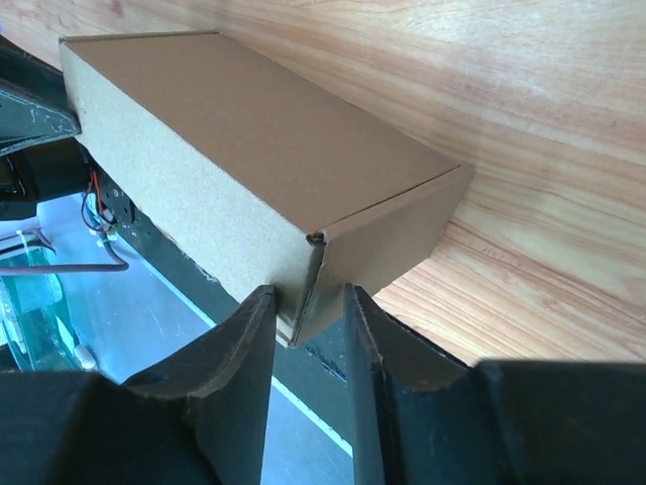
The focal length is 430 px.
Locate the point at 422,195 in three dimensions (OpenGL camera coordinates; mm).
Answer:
(35, 17, -154)

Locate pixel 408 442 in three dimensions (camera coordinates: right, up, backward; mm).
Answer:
(11, -26, -57)

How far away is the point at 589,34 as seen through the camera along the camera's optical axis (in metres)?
0.14

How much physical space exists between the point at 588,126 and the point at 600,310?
6.9 cm

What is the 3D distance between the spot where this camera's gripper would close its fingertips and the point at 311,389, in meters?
0.18

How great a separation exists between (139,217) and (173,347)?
15.5 centimetres

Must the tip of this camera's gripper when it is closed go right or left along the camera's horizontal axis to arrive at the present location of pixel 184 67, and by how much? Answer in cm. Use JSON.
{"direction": "left", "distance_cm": 5.5}

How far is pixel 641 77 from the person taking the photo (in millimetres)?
133

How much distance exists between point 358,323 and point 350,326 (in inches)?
0.55

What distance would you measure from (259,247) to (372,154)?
0.205 feet

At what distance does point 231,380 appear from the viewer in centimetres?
7.1

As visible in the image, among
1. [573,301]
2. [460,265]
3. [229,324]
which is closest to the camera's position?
[229,324]

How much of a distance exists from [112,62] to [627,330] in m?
0.24

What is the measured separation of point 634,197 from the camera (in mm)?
145

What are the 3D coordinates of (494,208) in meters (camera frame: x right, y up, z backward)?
(0.070, 0.014, -0.180)

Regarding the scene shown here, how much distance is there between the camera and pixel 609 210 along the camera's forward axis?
15.1 centimetres

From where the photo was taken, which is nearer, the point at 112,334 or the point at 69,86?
the point at 69,86

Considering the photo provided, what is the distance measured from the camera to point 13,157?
39.3cm

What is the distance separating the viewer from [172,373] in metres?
0.07

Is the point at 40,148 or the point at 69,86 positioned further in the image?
the point at 40,148

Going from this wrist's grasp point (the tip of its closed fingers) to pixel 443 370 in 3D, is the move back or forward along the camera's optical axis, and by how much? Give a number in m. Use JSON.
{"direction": "back", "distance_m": 0.074}

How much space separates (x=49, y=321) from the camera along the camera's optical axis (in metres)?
0.81

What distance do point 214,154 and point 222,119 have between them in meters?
0.03

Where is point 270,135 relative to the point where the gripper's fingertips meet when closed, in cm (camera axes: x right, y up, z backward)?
(-1.0, 5.8, -1.6)

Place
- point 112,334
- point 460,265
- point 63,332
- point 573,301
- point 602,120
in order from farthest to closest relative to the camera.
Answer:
point 63,332 → point 112,334 → point 460,265 → point 573,301 → point 602,120

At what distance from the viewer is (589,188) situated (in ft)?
0.50

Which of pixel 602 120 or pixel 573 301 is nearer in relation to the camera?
pixel 602 120
